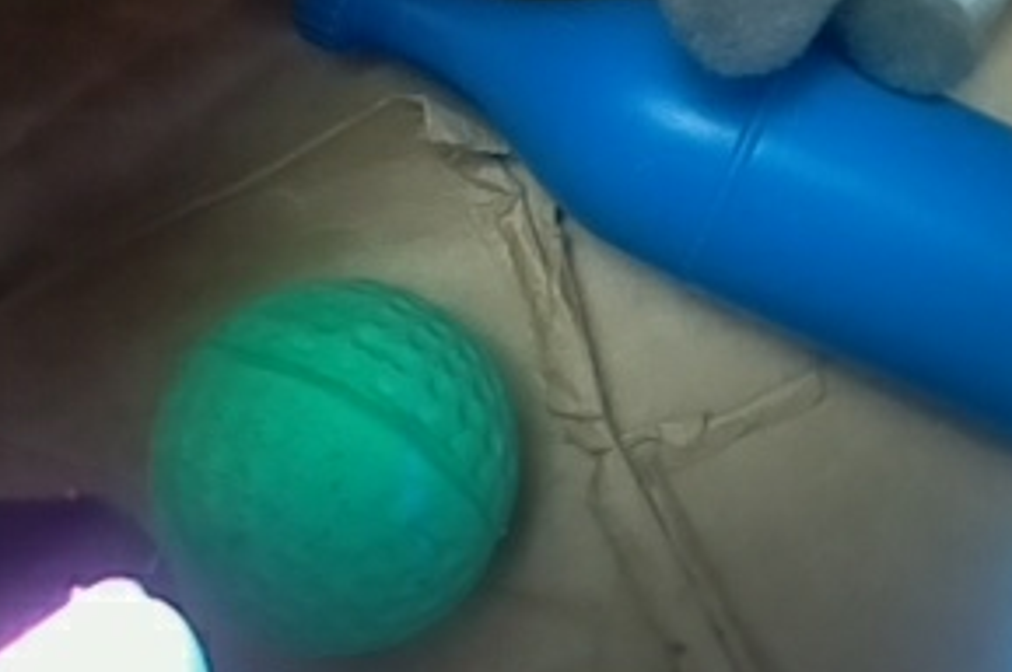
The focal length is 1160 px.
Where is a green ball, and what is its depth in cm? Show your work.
Pixel: (337, 460)
Opposite edges: (177, 385), (494, 543)
Size in pixels = √((494 − 177)² + (543 − 385)²) = 354 px
Real size ≈ 4.1 cm
Distance from the camera = focal length × real size / size in pixels = 1160 × 4.1 / 354 = 13.4 cm
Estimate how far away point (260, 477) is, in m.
0.12
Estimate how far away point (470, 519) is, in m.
0.13
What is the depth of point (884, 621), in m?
0.15
